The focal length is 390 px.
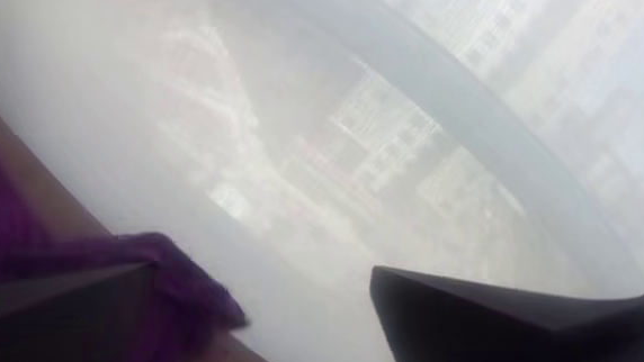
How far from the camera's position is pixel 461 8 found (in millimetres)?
364

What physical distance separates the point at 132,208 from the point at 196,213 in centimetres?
5.6

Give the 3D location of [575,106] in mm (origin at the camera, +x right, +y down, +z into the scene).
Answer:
(296, -83, 370)

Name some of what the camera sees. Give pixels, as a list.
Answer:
- shirt (157, 256)

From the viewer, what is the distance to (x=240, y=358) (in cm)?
25.4

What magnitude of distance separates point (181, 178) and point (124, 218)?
0.239ft

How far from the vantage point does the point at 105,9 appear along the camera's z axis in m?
0.406

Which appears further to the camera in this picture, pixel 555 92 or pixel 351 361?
pixel 555 92

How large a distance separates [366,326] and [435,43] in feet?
0.970

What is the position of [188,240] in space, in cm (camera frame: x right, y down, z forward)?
(-10.6, 4.8, 29.5)

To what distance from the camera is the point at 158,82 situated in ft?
1.305

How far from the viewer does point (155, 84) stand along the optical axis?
39.3 centimetres

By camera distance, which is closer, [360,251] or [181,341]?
[181,341]

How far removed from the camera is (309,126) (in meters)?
0.436

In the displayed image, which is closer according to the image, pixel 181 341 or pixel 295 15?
pixel 181 341

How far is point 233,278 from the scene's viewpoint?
0.972 feet

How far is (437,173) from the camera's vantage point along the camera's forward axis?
1.400 ft

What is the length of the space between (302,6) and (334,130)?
14.6 centimetres
